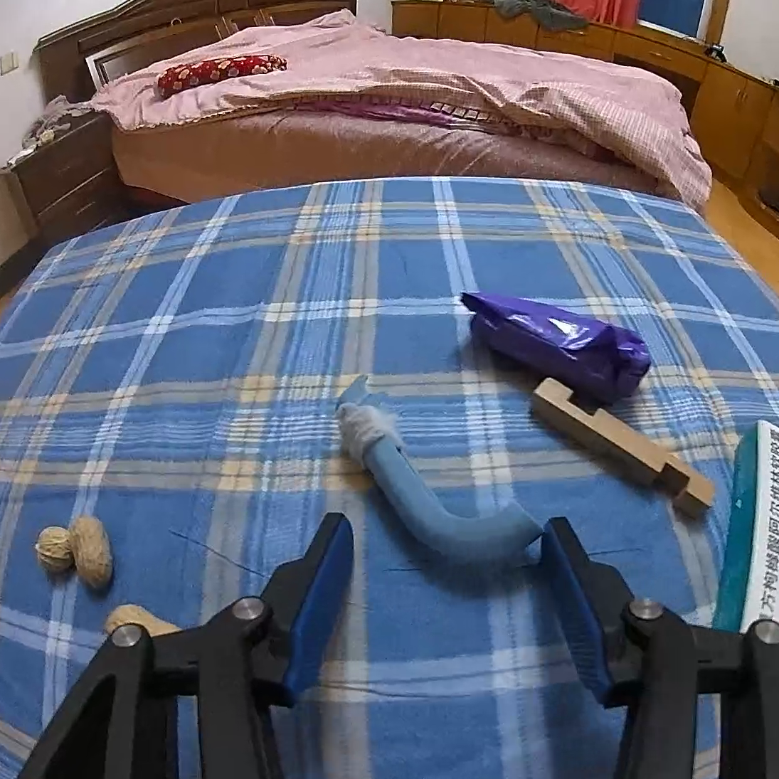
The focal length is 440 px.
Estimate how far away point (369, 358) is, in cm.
17.2
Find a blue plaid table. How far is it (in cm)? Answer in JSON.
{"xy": [184, 341], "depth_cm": 17.3}
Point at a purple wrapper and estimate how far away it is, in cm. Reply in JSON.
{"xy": [561, 345], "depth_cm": 15.3}
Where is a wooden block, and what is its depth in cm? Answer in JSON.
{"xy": [622, 444], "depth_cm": 14.1}
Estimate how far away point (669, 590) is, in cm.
11.9
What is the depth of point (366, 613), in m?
0.112
